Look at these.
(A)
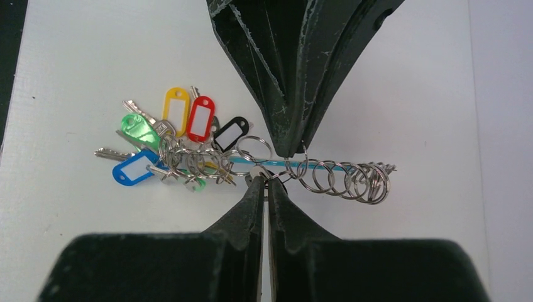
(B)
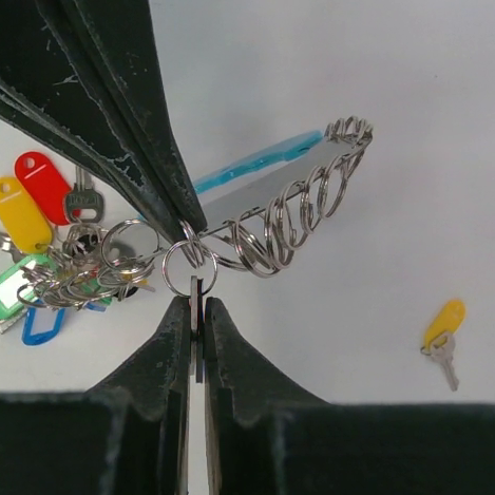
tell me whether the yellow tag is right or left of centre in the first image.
Left

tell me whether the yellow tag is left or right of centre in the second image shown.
Right

